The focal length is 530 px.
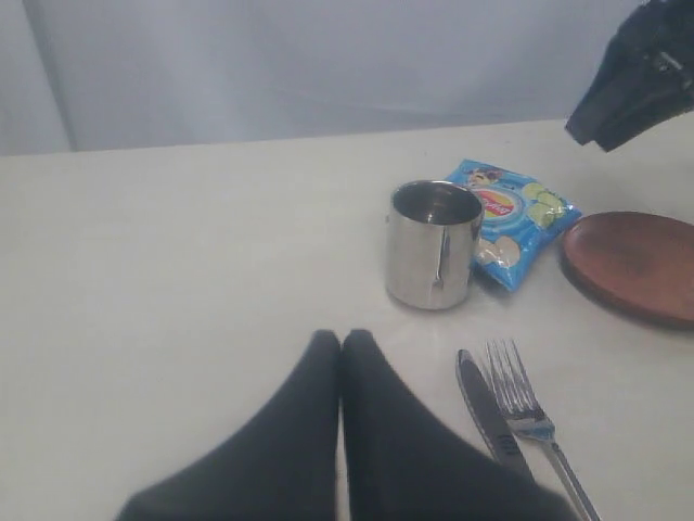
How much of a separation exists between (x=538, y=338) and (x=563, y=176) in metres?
0.276

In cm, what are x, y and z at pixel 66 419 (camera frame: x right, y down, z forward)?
(-16.4, 10.8, 31.8)

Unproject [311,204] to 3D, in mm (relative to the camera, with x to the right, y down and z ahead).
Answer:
(-33, -32, 536)

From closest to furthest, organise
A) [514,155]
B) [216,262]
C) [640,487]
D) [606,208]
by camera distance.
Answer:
[640,487]
[216,262]
[606,208]
[514,155]

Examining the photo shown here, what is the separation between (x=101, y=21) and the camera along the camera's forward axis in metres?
0.836

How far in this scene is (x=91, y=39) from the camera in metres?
0.847

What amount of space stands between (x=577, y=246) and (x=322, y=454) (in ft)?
1.412

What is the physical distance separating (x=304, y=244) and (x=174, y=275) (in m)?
0.113

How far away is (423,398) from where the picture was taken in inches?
12.95

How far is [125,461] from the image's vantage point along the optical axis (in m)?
0.294

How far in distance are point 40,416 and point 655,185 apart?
23.31 inches

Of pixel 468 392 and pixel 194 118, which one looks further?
pixel 194 118

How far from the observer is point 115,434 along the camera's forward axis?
30.8 centimetres

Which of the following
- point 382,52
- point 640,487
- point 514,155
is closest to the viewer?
point 640,487

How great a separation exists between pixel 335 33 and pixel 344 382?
34.81 inches

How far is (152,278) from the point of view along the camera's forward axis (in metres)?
0.433

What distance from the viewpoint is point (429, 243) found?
0.357m

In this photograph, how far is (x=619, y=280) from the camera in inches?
16.43

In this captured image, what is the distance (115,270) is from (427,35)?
2.284 feet

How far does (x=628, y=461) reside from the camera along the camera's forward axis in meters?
0.295

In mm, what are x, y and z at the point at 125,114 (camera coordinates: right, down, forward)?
(-374, -207, 915)

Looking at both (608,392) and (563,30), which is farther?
(563,30)
